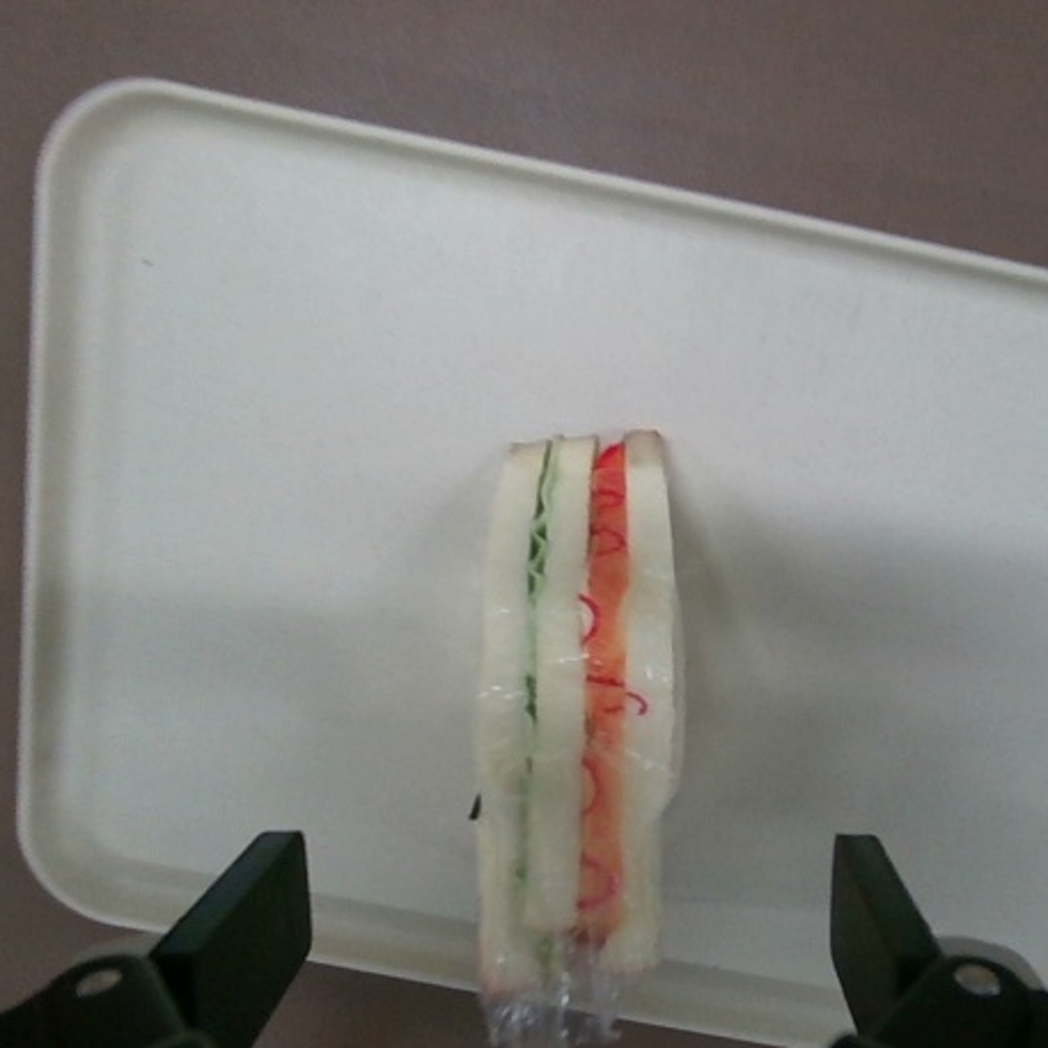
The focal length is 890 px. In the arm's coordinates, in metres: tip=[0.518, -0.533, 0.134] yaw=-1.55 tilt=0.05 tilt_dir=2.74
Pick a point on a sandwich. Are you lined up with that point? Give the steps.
Sandwich: pixel (581, 757)
Where the gripper would land: (594, 747)
Offset right in the picture ≈ -0.003 m
Offset up in the picture ≈ -0.002 m
Picture right, in the arm's axes = (cos(yaw), sin(yaw)) = (cos(-1.55), sin(-1.55)) = (0.021, -1.000)
Picture up, in the arm's axes = (-sin(yaw), cos(yaw)) = (1.000, 0.021)
Move = offset right · picture right + offset up · picture up = -0.003 · (0.021, -1.000) + (-0.002) · (1.000, 0.021) = (-0.002, 0.003) m
Target = tip + move = (0.518, -0.533) + (-0.002, 0.003) = (0.516, -0.530) m
Length of the move = √((-0.002)² + 0.003²) = 0.004 m
Lined up (within 0.02 m)? 0.004 < 0.02, so yes
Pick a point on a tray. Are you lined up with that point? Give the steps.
Tray: pixel (1005, 503)
Where the gripper would land: (594, 747)
Offset right in the picture ≈ 0.122 m
Offset up in the picture ≈ 0.044 m
Picture right, in the arm's axes = (cos(yaw), sin(yaw)) = (cos(-1.55), sin(-1.55)) = (0.021, -1.000)
Picture up, in the arm's axes = (-sin(yaw), cos(yaw)) = (1.000, 0.021)
Move = offset right · picture right + offset up · picture up = 0.122 · (0.021, -1.000) + 0.044 · (1.000, 0.021) = (0.047, -0.121) m
Target = tip + move = (0.518, -0.533) + (0.047, -0.121) = (0.565, -0.654) m
Length of the move = √(0.047² + (-0.121)²) = 0.130 m
Lined up (within 0.02 m)? 0.130 ≥ 0.02, so no
